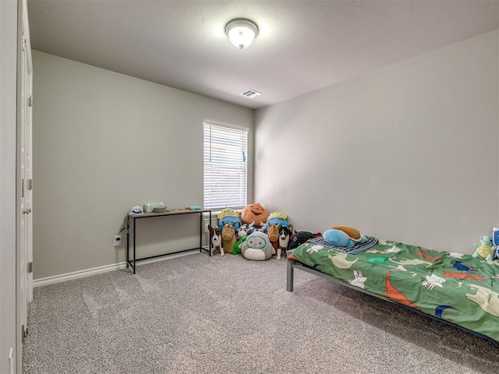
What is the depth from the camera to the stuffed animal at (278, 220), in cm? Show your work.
Opposite edges: (266, 222), (289, 223)
True size parallel to the image plane ≈ 40.2 cm
Size in the image = √((289 − 266)² + (223 − 222)²) = 23 px
Focal length ≈ 240 px
Distance from the camera = focal length × true size ÷ size in the image = 240 × 40.2 ÷ 23 = 419.5 cm
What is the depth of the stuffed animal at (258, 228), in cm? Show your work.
Opposite edges: (248, 227), (266, 227)
True size parallel to the image plane ≈ 30.6 cm
Size in the image = 266 − 248 = 18 px
Distance from the camera = focal length × true size ÷ size in the image = 240 × 30.6 ÷ 18 = 408.0 cm
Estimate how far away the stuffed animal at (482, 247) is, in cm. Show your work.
Opposite edges: (486, 235), (486, 260)
True size parallel to the image plane ≈ 24.1 cm
Size in the image = 260 − 235 = 25 px
Distance from the camera = focal length × true size ÷ size in the image = 240 × 24.1 ÷ 25 = 231.4 cm
